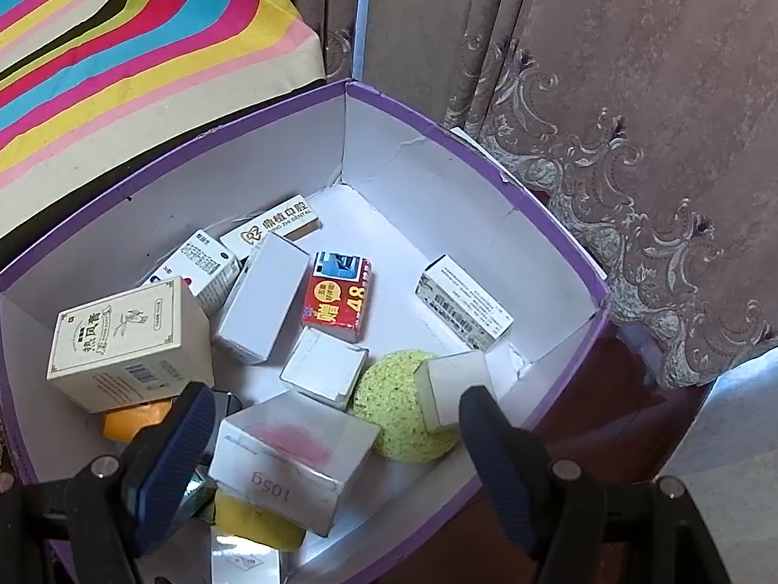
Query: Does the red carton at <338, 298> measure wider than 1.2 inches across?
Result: yes
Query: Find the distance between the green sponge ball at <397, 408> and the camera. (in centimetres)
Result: 25.2
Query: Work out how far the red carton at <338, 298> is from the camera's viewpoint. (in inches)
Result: 10.8
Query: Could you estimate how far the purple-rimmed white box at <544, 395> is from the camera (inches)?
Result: 6.7
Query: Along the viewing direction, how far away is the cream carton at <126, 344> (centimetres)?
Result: 19.3
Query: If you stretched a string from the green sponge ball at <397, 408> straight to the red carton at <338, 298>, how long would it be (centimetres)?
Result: 8.5
